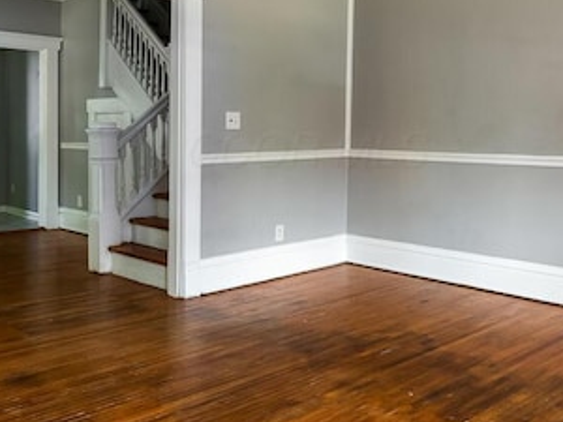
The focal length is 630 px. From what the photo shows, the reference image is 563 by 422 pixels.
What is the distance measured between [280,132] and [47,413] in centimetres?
273

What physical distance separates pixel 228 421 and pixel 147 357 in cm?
83

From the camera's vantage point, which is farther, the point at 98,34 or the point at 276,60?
the point at 98,34

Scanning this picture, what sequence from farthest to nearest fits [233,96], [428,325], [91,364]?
[233,96]
[428,325]
[91,364]

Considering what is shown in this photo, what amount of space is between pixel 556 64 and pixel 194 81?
239 centimetres

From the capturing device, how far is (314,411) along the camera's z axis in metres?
2.63

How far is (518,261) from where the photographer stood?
14.2 feet

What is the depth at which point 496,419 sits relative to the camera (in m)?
2.56

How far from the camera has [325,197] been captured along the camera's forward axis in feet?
17.1

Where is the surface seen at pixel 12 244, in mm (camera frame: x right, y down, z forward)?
(-2570, 304, 6242)

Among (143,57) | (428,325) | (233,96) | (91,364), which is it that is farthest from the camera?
(143,57)

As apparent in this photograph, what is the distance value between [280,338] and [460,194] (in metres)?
1.88

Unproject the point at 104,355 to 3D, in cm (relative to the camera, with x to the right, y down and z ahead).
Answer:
(-87, 70, 326)

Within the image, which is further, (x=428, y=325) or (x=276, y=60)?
(x=276, y=60)

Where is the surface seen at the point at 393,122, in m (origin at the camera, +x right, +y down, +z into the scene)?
(0.90, -0.71, 4.99)

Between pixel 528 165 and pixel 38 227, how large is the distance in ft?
17.5

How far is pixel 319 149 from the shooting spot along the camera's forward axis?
5.10 m

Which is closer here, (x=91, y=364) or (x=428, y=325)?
(x=91, y=364)

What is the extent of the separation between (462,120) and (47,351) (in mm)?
3094

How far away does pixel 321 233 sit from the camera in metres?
5.22

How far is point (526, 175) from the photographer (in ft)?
13.9

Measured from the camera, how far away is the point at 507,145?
4315 mm

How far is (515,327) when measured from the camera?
371 centimetres
